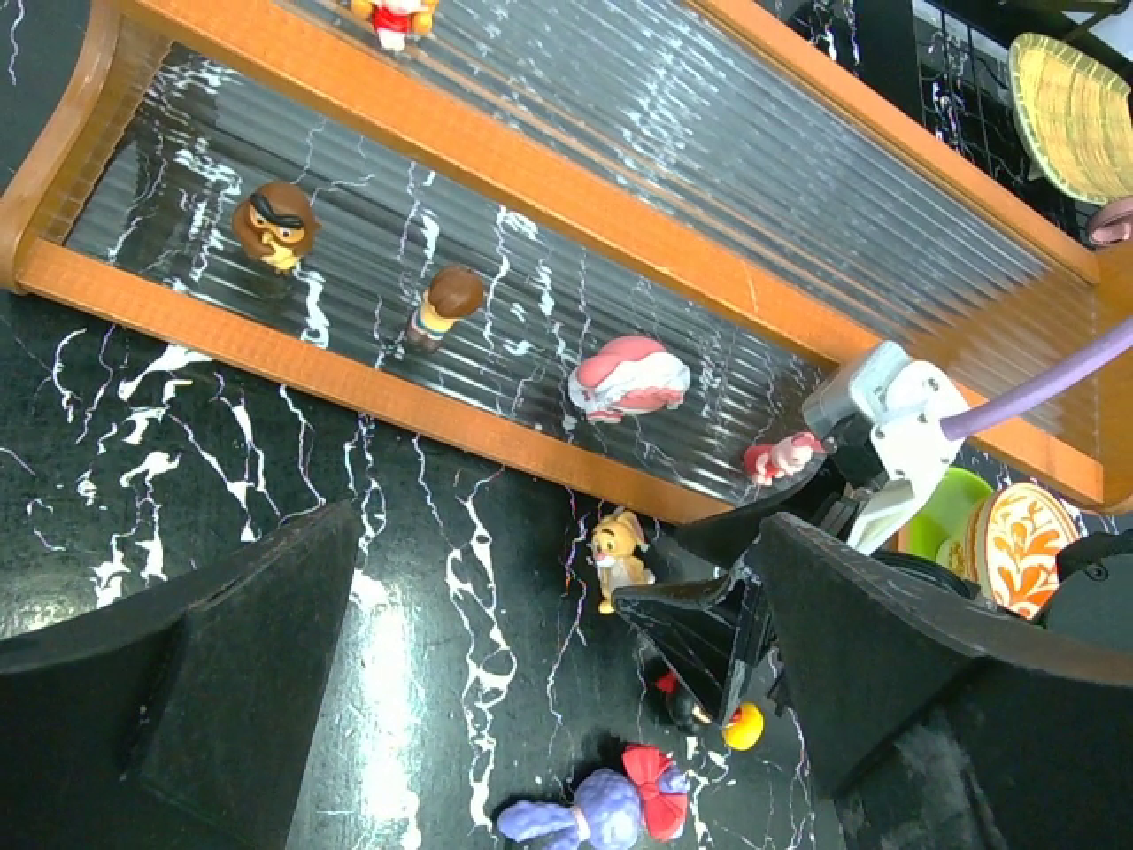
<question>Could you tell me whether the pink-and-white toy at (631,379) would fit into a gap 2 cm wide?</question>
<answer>Nope.</answer>
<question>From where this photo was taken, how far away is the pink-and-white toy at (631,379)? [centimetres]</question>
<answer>32.0 cm.</answer>
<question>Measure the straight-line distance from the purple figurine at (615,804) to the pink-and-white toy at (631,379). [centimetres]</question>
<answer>20.0 cm.</answer>
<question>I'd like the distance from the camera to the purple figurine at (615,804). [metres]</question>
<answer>0.324 m.</answer>
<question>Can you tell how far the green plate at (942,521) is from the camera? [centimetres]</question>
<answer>49.1 cm.</answer>
